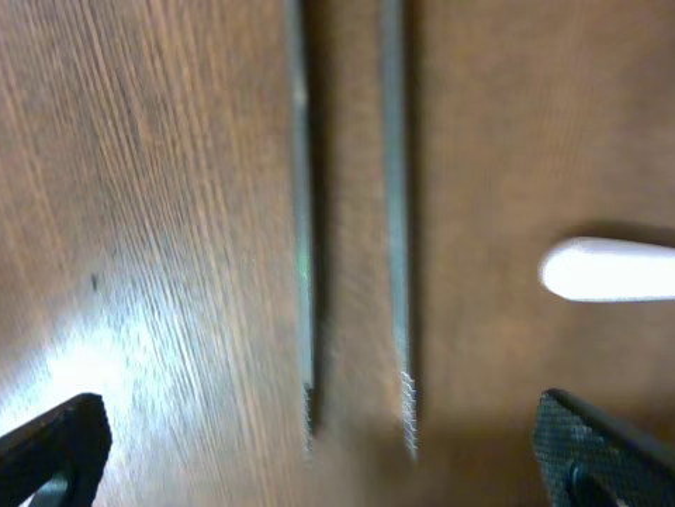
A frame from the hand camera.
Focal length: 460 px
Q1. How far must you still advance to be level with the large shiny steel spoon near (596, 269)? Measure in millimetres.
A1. 64 millimetres

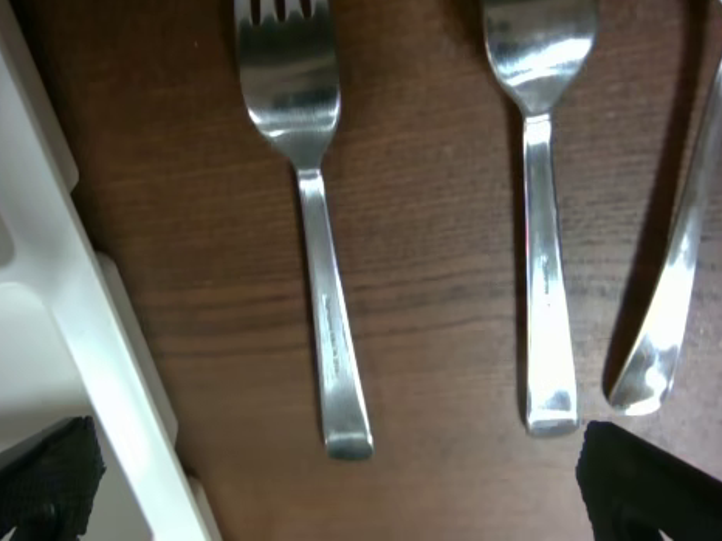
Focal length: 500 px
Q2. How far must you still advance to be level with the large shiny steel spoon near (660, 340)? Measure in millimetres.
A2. 68 millimetres

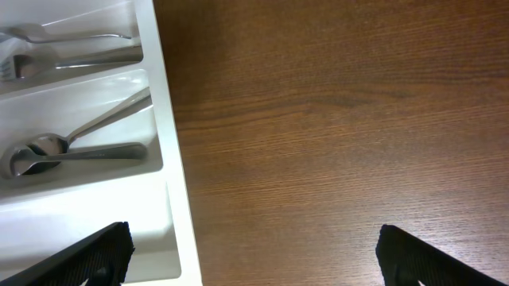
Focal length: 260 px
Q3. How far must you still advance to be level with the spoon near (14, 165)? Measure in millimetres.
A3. 191 millimetres

